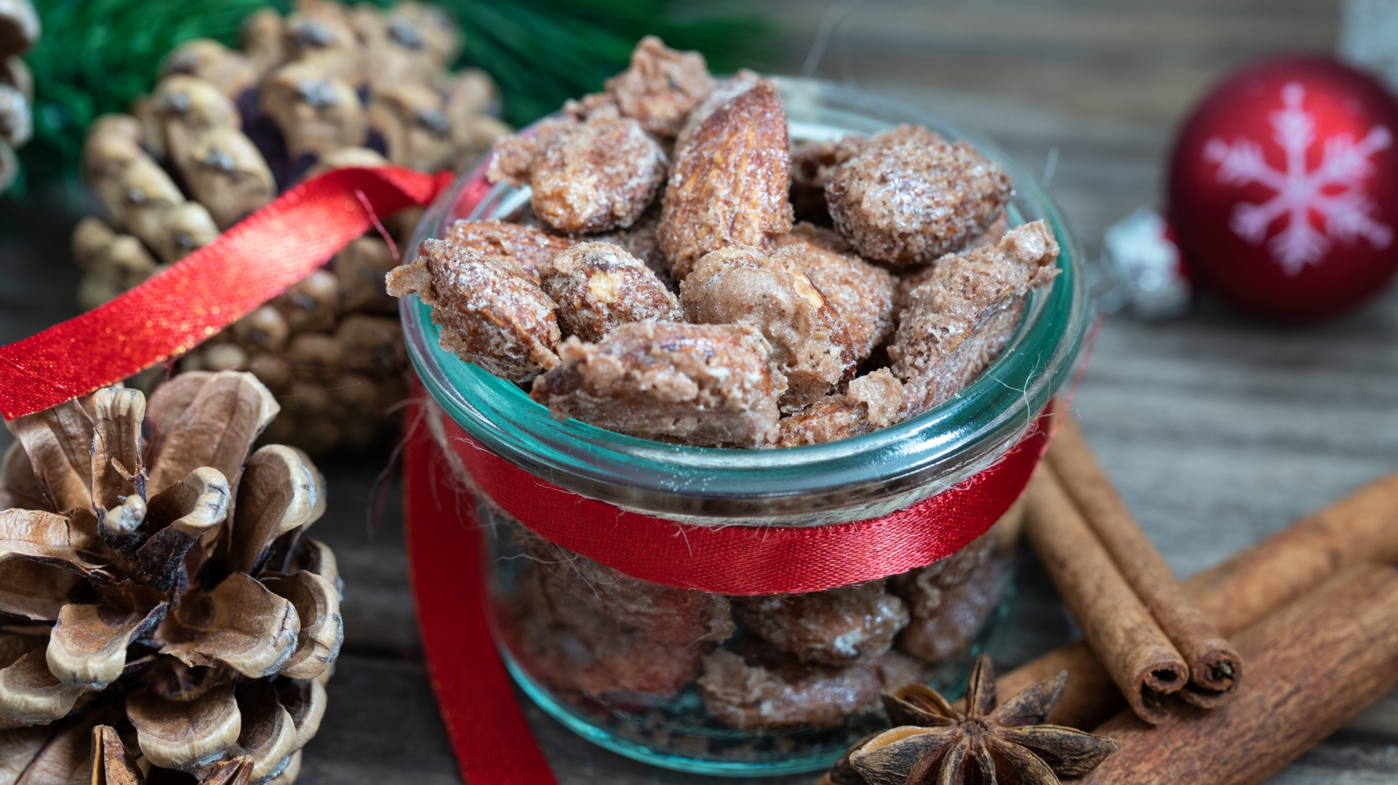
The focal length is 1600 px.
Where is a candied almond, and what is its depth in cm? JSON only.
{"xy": [670, 382], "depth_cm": 16.3}
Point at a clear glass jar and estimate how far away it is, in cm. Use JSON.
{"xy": [752, 642], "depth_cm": 19.8}
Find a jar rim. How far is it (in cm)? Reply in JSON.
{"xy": [797, 463], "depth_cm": 17.6}
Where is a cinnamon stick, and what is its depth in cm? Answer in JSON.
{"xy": [1145, 568], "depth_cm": 21.9}
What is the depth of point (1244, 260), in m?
0.274
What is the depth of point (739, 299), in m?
0.175
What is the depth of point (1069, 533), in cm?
22.8
